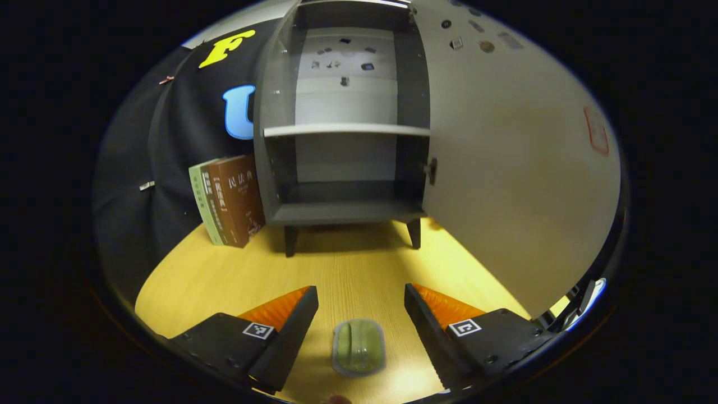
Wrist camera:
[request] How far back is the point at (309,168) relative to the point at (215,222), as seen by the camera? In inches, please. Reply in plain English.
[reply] Subtracting the depth of the point at (215,222) from that of the point at (309,168) gives 7.4 inches.
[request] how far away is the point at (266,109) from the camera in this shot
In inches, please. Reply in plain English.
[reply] Seen from the camera, the point at (266,109) lies at a depth of 11.5 inches.
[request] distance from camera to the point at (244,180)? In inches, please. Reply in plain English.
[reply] From the lens, the point at (244,180) is about 17.9 inches away.
